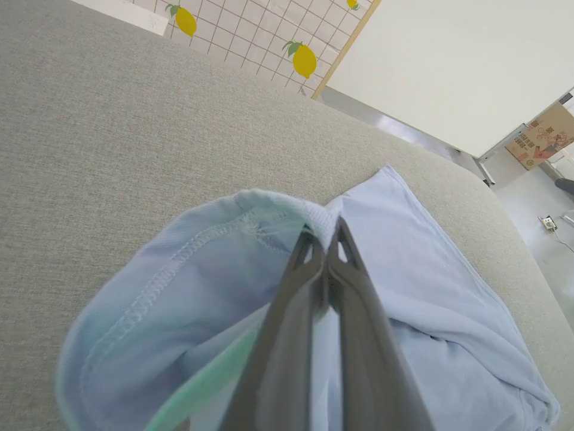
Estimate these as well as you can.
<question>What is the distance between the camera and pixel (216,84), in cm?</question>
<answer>That's 35.1 cm.</answer>
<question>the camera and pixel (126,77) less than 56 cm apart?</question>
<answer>yes</answer>
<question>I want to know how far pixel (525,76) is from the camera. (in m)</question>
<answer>Roughly 1.155 m.</answer>
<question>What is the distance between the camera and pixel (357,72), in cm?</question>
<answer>Roughly 111.3 cm from the viewpoint.</answer>
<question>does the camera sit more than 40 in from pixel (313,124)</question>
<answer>no</answer>
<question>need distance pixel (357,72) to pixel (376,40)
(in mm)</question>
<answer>Roughly 136 mm.</answer>
